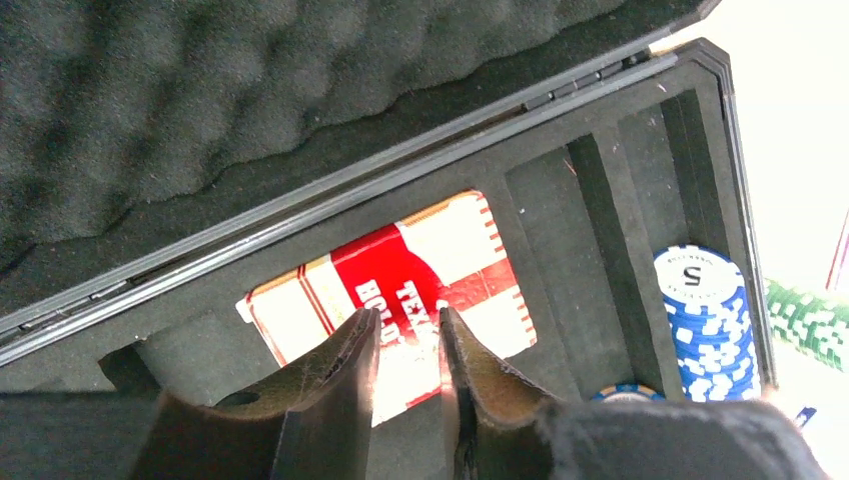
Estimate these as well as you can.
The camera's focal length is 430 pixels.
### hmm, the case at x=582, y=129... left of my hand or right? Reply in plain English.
Looks like right.

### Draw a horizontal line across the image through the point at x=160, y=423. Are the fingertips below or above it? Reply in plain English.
The fingertips appear above the point at x=160, y=423 in the image.

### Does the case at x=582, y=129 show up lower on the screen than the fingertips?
No.

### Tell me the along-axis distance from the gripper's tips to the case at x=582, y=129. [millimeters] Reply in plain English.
Close to 62 mm.

